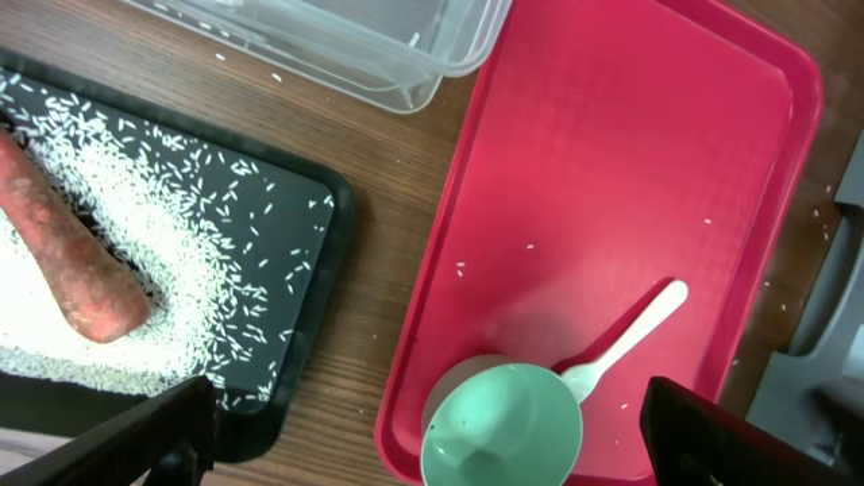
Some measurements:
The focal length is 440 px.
the red tray near column 643, row 119 distance from lens - 34.0 cm
the black tray near column 46, row 407 forward offset from the jaw tips along the approach axis - 11.1 cm
finger alignment to the black tray near column 46, row 407 - Left by 22.1 cm and down by 12.1 cm
the red tray near column 643, row 119 side relative to gripper (left/right) - Right
